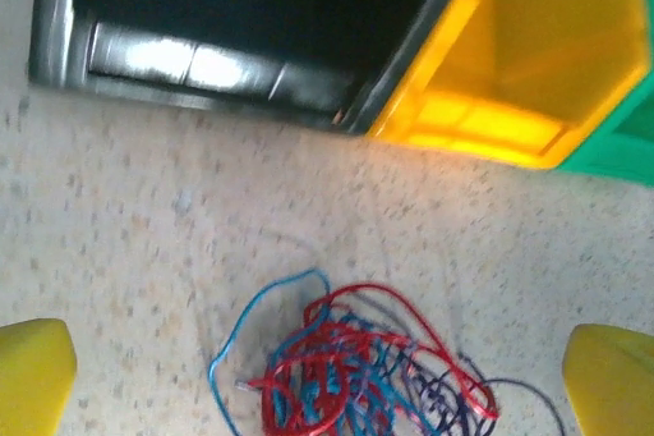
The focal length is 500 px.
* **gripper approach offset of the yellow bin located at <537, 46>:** 20 cm
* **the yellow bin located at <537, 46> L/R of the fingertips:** right
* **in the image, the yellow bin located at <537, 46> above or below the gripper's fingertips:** above
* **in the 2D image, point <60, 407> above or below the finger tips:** below
